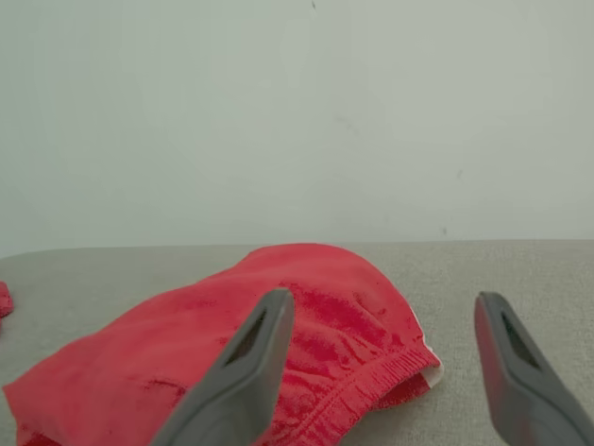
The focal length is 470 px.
Q1. How far does the camera sit from the garment @ (165,342)? (Unit: centimeters) Round it. Say it as you would aloud.
A1. twenty-two centimetres

Q2. Need depth of point (87,353) from the camera. (Unit: centimeters) Round it. Say it as you would aloud.
A2. twenty-three centimetres

Q3. the camera and point (371,40) more than 30 centimetres apart? Return a boolean.
A3. true

Q4. distance from camera to point (208,271)? (Unit: centimeters) Round it. Say it as you would aloud.
A4. forty-five centimetres

Q5. Need the farther of point (460,130) and point (344,444) from the camera.
A5. point (460,130)

Q6. What's the camera depth reading for point (290,60)? (Unit: centimeters) Round it. Say it as you would aloud.
A6. sixty-nine centimetres

Q7. How far from the camera would you say point (56,2) is? (Unit: centimeters) Round it. Say it as you would aloud.
A7. eighty-one centimetres

Q8. Can you estimate how far point (56,2) is from the garment @ (165,342)? (Unit: centimeters) Round it. Say it as you would aloud.
A8. seventy-seven centimetres

